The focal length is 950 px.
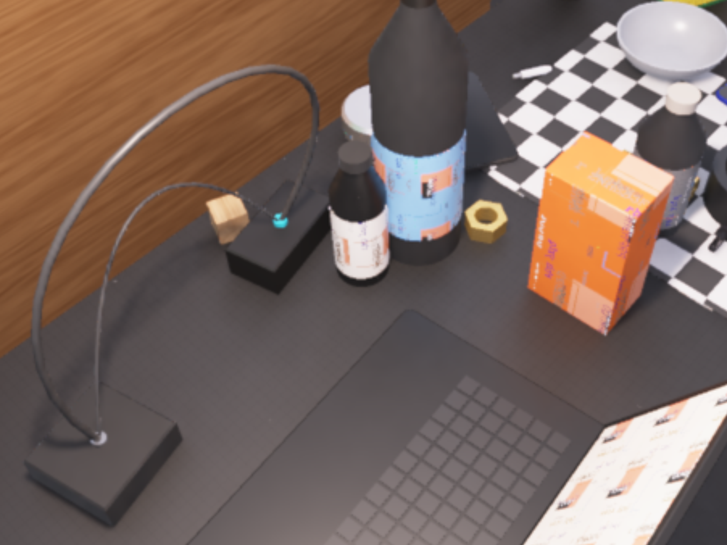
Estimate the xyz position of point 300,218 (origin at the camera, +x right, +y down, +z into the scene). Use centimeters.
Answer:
(-6.4, -5.5, 96.6)

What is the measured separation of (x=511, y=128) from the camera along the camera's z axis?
3.580 feet

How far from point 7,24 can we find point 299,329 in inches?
17.52

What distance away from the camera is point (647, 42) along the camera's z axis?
116.9cm

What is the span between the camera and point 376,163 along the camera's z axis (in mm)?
895

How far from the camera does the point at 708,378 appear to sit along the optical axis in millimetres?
875

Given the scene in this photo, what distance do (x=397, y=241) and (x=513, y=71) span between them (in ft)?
1.091

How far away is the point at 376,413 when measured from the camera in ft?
2.805

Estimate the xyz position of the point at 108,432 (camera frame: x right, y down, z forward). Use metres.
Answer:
(-0.219, 0.138, 0.830)

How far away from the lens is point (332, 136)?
3.605 feet

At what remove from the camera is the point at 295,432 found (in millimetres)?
847

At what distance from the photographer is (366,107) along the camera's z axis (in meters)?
1.075

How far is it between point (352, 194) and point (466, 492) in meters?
0.280
